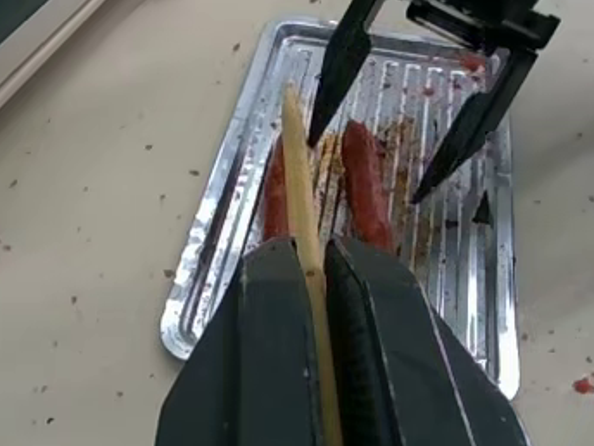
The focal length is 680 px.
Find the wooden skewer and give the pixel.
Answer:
(304, 172)

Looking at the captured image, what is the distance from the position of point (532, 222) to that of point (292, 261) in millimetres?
250

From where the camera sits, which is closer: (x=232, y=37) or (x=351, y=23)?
(x=351, y=23)

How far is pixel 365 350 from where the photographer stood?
71mm

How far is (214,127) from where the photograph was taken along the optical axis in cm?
35.5

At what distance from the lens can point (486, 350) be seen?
0.266 metres

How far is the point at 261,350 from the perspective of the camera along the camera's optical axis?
0.069 meters

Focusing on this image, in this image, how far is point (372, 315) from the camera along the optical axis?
73 mm

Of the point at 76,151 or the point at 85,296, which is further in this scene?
the point at 76,151

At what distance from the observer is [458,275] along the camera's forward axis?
0.290 metres

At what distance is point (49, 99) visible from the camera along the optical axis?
374 millimetres

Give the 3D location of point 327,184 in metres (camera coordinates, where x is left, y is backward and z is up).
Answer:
(-0.013, -0.322, 0.018)

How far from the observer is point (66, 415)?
0.255 metres

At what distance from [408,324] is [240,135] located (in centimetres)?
27.9

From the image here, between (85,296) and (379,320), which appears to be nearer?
(379,320)

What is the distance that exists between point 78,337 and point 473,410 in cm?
23.8

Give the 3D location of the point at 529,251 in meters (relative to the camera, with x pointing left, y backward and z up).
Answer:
(-0.100, -0.300, -0.012)

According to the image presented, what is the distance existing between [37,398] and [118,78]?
197 mm
